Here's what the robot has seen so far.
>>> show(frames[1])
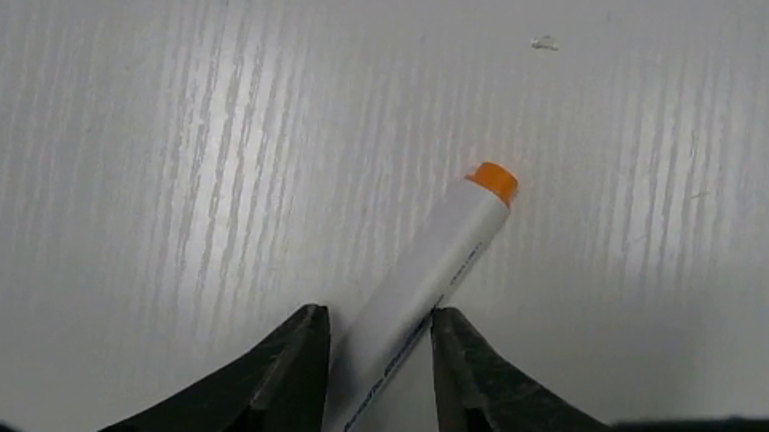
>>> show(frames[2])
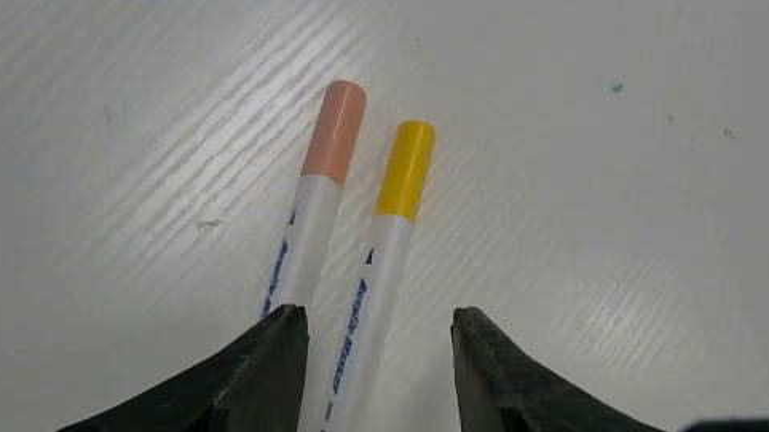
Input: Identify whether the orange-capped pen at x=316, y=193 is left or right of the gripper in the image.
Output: Left.
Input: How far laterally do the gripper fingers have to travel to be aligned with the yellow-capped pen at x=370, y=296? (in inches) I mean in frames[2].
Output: 0.1 in left.
